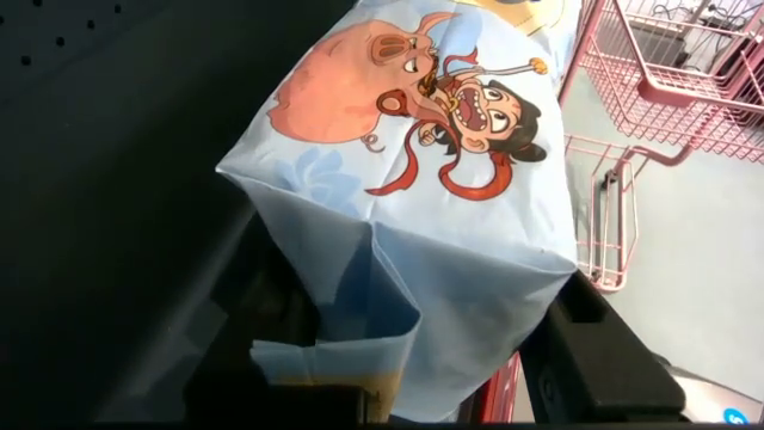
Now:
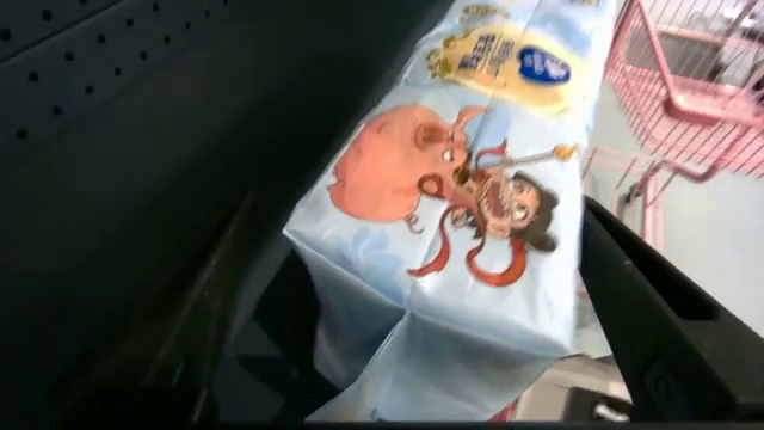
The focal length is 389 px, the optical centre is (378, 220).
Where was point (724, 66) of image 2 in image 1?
[688, 55]
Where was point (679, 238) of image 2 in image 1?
[654, 222]
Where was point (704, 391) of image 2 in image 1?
on the gripper
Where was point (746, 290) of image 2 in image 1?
[717, 271]
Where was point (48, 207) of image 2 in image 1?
out of view
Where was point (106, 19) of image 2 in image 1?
out of view
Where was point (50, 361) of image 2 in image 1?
out of view
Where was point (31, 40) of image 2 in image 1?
out of view
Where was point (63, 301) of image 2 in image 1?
out of view
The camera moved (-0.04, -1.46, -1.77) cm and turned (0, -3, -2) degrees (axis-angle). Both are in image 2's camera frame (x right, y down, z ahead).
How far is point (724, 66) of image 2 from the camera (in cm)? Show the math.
In image 1: (688, 55)
Lens distortion: small
Without the rotation = (688, 55) rotated by (0, 3, 2) degrees = (729, 59)
Shift in y = 59 - 66 = -7 px, too small to triangulate
Depth ~ 117.3 cm
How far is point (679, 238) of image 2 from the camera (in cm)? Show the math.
In image 1: (654, 222)
Lens distortion: small
Without the rotation = (654, 222) rotated by (0, 3, 2) degrees = (686, 232)
Shift in x = 686 - 679 = 7 px, too small to triangulate
Depth ~ 102.0 cm
